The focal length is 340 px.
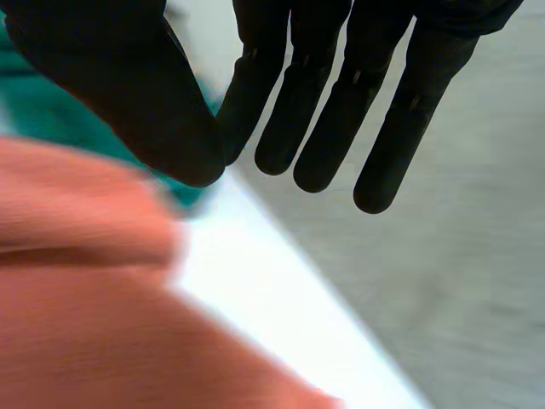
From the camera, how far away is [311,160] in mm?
130

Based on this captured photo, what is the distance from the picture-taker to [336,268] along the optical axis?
1.764 ft

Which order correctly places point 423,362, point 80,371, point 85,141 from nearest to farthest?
point 80,371
point 85,141
point 423,362

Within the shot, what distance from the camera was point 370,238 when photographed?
52.0cm

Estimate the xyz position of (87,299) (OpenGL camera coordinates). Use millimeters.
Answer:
(-91, -49, -167)

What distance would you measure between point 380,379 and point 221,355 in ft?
0.860

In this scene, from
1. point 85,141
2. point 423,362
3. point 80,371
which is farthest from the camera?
point 423,362

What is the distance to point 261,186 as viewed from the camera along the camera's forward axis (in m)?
0.672

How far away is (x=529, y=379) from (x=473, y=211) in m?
0.201

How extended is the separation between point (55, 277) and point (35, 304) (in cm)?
1.9

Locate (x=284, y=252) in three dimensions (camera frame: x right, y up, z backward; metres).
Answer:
(0.023, -0.077, -0.507)

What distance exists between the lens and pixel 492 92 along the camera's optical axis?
470mm

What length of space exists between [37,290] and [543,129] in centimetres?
54.9

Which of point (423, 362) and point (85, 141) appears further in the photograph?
point (423, 362)

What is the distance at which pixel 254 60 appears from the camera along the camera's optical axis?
12.6cm

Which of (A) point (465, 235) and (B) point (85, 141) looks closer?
(B) point (85, 141)

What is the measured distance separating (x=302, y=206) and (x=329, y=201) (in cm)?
5.2

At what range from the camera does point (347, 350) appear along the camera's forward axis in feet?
1.262

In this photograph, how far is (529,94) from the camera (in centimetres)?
44.4

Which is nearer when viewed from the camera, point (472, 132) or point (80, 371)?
point (80, 371)

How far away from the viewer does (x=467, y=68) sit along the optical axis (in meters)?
0.498

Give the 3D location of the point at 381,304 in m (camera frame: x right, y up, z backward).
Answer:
(0.162, -0.149, -0.485)

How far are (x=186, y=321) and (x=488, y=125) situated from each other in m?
0.475
